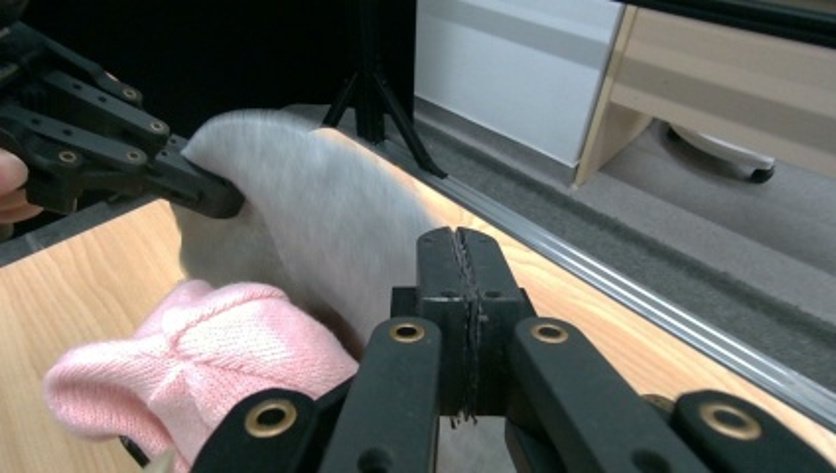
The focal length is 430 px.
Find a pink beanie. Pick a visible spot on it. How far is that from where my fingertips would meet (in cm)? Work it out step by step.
Where the fingertips would meet: pixel (451, 261), depth ≈ 11.2 cm
Pink beanie: pixel (225, 343), depth ≈ 13.1 cm
Ahead = object depth - fingertip depth = 13.1 - 11.2 = 1.9 cm
Right of the fingertips ≈ -6.8 cm
Down from the fingertips ≈ 2.7 cm
Straight-line distance = sqrt(ahead^2 + right^2 + down^2) = sqrt(1.9^2 + (-6.8)^2 + 2.7^2) = 7.6 cm
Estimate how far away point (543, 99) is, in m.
1.388
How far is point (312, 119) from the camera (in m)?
1.624
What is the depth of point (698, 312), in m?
1.096
